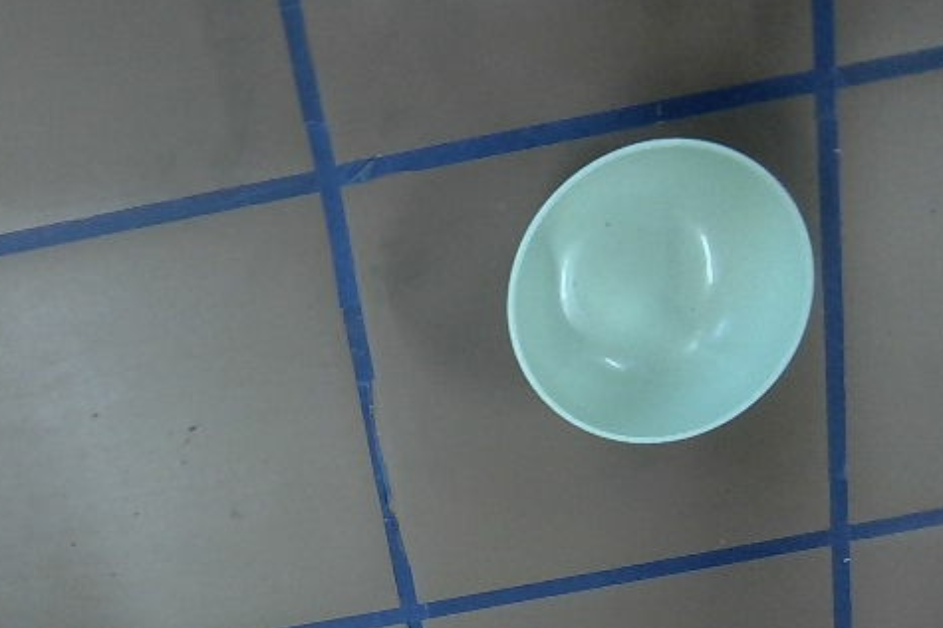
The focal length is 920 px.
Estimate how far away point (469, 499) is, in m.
0.50
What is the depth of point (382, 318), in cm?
46.6
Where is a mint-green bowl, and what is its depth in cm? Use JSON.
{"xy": [662, 289], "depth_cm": 45.5}
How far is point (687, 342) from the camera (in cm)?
45.7
